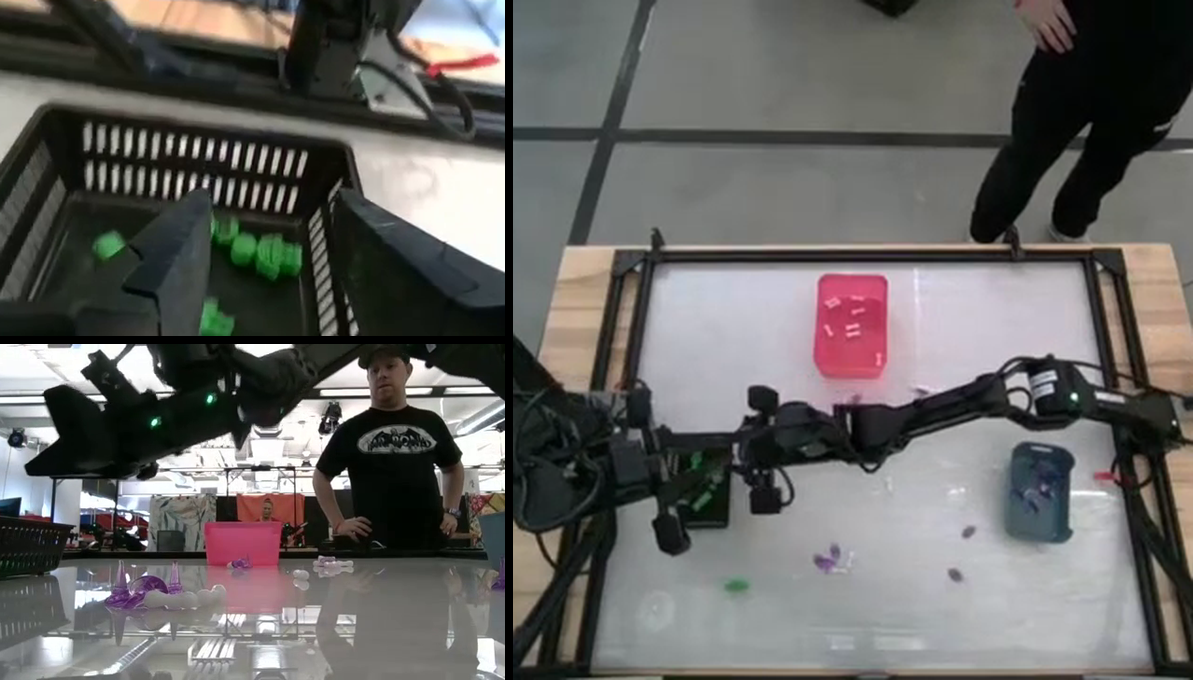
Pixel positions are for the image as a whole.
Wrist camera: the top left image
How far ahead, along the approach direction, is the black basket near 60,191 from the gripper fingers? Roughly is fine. approx. 0.10 m
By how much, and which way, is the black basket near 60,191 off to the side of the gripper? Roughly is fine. 0.10 m to the left
